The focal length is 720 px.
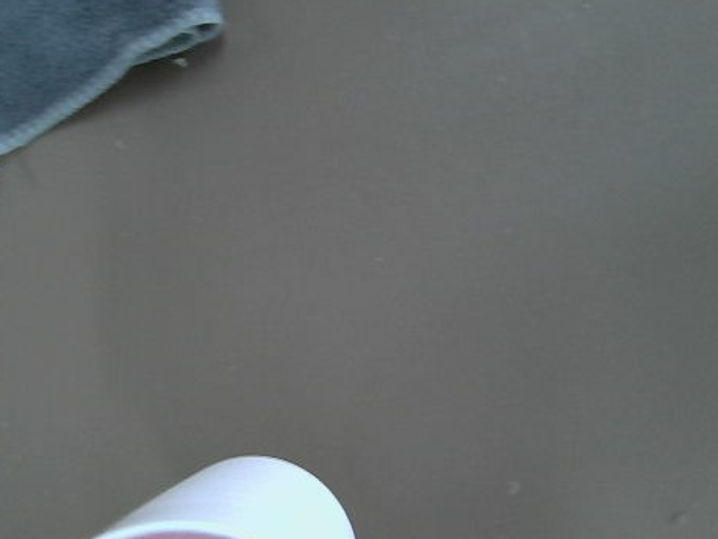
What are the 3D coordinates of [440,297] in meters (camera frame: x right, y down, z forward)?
(0.027, 0.009, 0.240)

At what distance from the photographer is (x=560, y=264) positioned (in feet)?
0.773

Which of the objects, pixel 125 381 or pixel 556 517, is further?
pixel 125 381

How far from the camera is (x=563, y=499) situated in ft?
0.763

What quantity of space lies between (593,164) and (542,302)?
47 millimetres

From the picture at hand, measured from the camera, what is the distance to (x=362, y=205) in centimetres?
24.5

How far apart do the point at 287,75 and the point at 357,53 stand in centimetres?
2.5

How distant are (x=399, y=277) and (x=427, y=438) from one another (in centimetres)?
5.3

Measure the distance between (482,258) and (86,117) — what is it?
151 mm

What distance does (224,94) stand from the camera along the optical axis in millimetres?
253

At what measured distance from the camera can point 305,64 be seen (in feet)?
0.818

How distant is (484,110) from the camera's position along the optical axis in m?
0.241

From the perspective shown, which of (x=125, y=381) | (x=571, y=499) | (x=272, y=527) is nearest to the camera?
(x=272, y=527)

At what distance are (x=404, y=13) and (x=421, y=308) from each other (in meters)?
0.100

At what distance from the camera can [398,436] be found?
0.788 feet

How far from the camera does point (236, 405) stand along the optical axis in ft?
0.811

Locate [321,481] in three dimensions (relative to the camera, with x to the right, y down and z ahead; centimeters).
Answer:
(-1.3, 7.1, 24.2)

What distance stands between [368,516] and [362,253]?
87mm

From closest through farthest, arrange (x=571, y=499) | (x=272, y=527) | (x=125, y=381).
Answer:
(x=272, y=527) → (x=571, y=499) → (x=125, y=381)

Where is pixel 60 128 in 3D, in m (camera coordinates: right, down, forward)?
(-0.110, -0.052, 0.261)

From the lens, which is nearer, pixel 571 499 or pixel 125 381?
pixel 571 499

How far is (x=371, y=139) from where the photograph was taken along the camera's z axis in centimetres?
24.5

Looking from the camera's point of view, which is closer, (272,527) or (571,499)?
(272,527)
